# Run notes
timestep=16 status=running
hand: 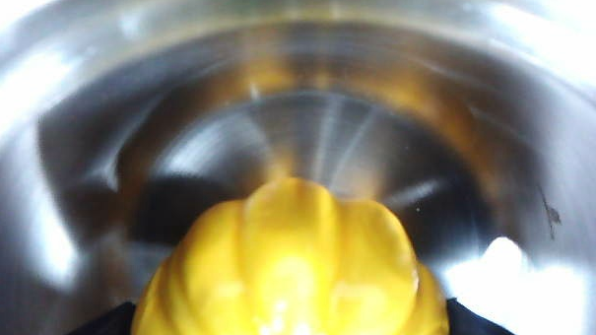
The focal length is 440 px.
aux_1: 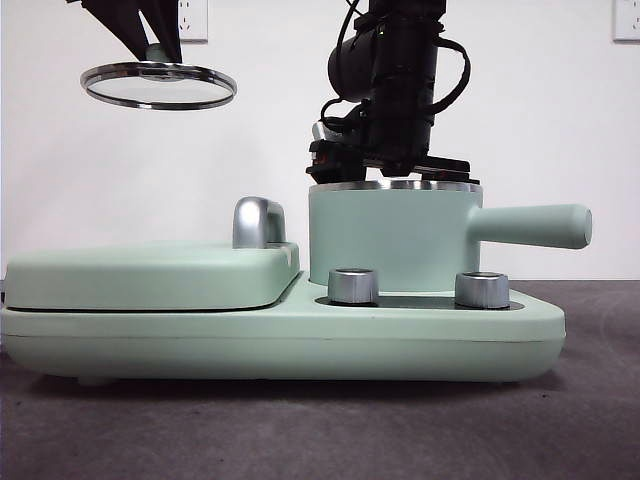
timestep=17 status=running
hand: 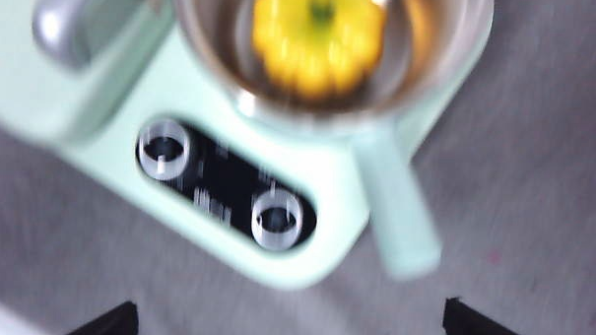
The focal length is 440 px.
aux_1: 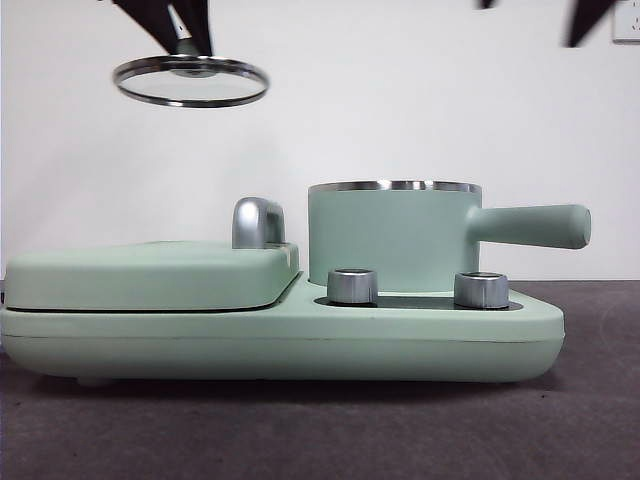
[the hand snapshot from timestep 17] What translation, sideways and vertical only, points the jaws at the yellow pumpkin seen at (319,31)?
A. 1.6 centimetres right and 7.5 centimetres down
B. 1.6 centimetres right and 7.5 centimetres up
B.
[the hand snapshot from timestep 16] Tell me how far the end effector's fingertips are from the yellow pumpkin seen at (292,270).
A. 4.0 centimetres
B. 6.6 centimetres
A.
